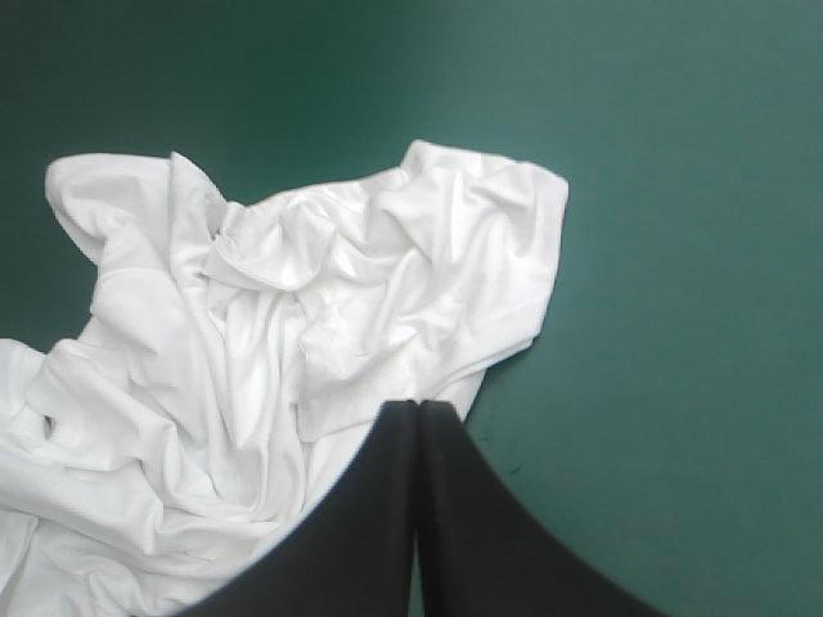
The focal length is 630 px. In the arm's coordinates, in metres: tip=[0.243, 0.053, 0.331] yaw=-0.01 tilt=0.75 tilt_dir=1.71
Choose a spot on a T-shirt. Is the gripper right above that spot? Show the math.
T-shirt: at (295, 321)
Where the gripper would land: (469, 504)
Gap right in the image: about -0.108 m
Gap up in the image: about 0.108 m
Image right, in the arm's axes = (cos(yaw), sin(yaw)) = (cos(-0.01), sin(-0.01)) = (1.000, -0.010)
Image up, in the arm's axes = (-sin(yaw), cos(yaw)) = (0.010, 1.000)
Move = gap right * image right + gap up * image up = -0.108 * (1.000, -0.010) + 0.108 * (0.010, 1.000) = (-0.107, 0.109) m
Target = tip + move = (0.243, 0.053) + (-0.107, 0.109) = (0.136, 0.162) m
Distance to move = sqrt((-0.107)^2 + 0.109^2) = 0.153 m
Lined up (within 0.02 m)? 0.153 >= 0.02, so no
